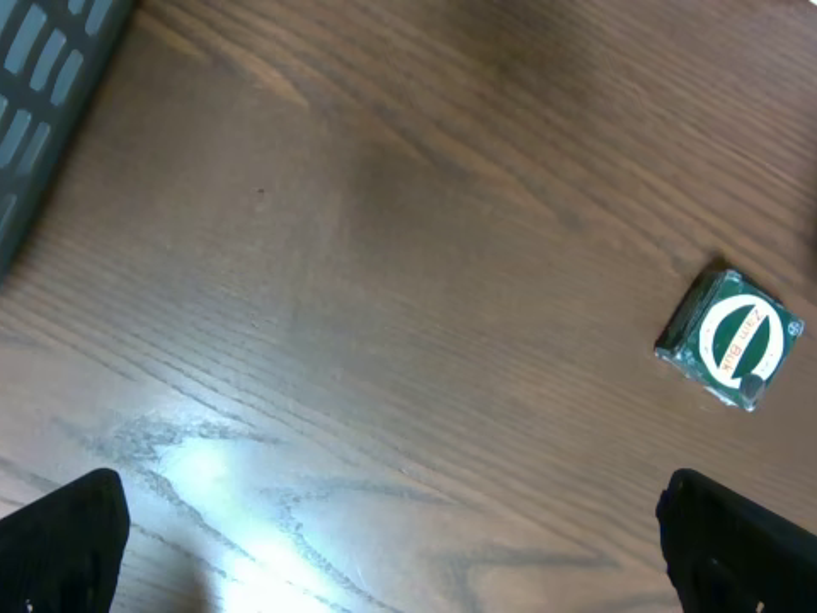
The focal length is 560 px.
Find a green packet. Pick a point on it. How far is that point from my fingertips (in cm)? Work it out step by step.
Where the fingertips would meet: at (382, 504), depth ≈ 9.5 cm
Green packet: at (729, 334), depth ≈ 32.6 cm
Forward = object depth - fingertip depth = 32.6 - 9.5 = 23.1 cm
Right of the fingertips ≈ 20.4 cm
Down from the fingertips ≈ -1.8 cm
Straight-line distance = √(forward² + right² + down²) = √(23.1² + 20.4² + (-1.8)²) = 30.9 cm
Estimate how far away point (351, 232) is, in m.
0.32
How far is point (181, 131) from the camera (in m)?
0.31
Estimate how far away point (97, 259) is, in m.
0.30
